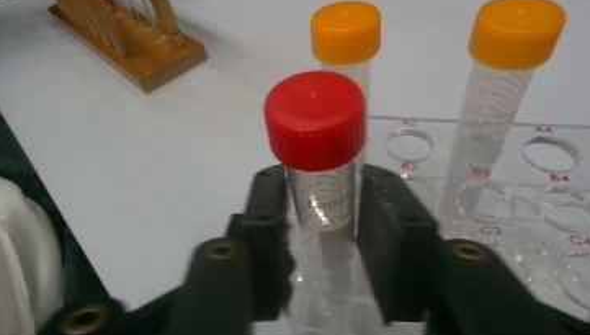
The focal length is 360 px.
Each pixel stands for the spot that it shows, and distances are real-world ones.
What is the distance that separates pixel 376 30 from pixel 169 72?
0.25 metres

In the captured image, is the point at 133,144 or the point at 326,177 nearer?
the point at 326,177

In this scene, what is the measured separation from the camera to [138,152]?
25.8cm

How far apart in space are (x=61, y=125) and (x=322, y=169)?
0.992ft

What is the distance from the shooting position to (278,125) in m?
0.06

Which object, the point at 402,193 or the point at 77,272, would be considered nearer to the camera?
the point at 402,193

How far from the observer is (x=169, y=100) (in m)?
0.30

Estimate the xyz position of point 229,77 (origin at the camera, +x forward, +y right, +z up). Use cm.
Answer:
(30.8, -5.7, 7.8)

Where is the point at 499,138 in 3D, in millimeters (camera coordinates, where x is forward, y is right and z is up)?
(119, 68, 10)

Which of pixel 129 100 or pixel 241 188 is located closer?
pixel 241 188

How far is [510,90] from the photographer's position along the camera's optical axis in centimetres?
10.4

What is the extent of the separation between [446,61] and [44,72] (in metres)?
0.38

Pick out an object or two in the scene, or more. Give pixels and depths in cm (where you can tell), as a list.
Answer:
- red tube (321, 172): 7.2 cm
- clear rack (515, 226)

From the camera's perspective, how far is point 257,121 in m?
0.27

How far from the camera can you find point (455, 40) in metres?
0.31

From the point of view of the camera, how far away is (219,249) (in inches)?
2.78

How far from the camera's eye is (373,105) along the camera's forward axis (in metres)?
0.26

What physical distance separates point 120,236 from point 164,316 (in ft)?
0.56
